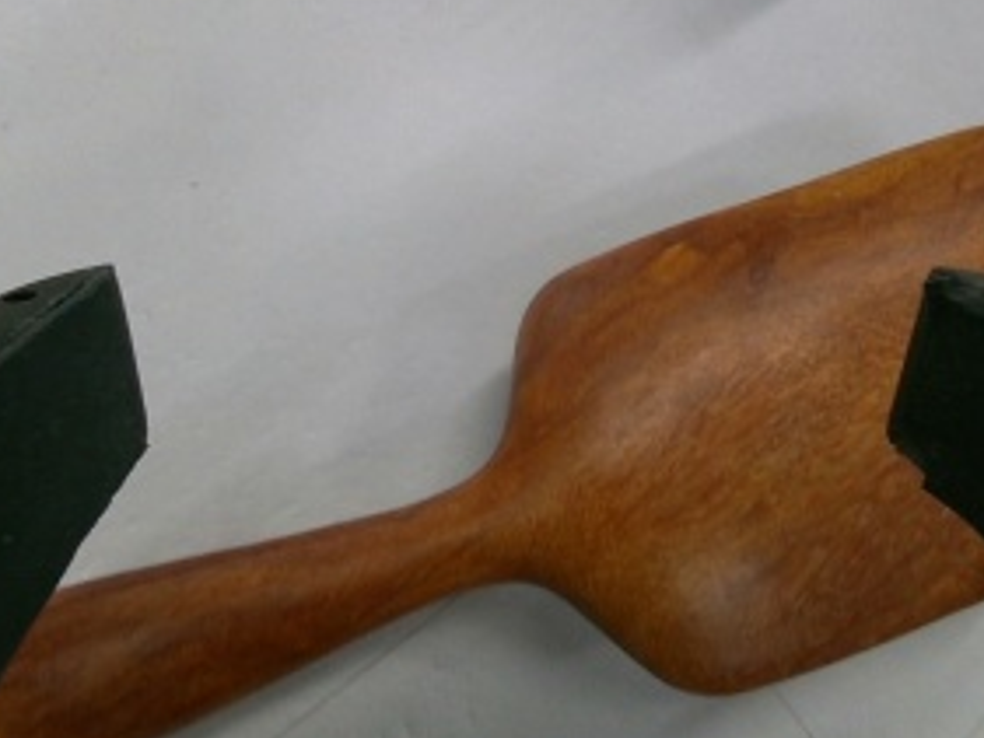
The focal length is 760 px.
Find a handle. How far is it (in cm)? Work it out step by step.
Location: (155, 641)
Opposite edges: (182, 564), (240, 695)
Size in the image = sqrt((240 - 182)^2 + (695 - 564)^2) = 143 px
Actual size ≈ 2.4 cm
Distance = focal length * actual size / size in the image = 760 * 2.4 / 143 = 12.8 cm
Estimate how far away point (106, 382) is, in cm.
8.2
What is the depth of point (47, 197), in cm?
15.9
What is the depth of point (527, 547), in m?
0.128
